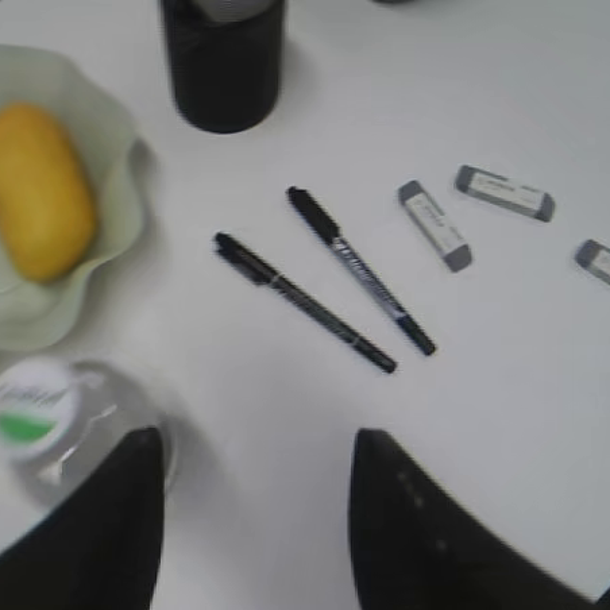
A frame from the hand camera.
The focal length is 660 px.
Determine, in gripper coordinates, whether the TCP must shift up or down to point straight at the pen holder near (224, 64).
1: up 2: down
1: up
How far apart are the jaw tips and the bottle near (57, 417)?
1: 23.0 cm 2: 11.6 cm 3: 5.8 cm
2: 11.6 cm
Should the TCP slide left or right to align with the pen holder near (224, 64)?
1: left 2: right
1: left
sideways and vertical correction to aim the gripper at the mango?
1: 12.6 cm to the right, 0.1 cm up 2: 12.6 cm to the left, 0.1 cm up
2: 12.6 cm to the left, 0.1 cm up
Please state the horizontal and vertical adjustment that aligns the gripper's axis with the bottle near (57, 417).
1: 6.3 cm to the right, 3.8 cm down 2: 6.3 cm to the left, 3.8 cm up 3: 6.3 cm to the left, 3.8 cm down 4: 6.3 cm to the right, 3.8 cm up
3: 6.3 cm to the left, 3.8 cm down
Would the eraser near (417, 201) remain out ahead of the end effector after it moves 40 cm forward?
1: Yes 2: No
2: No
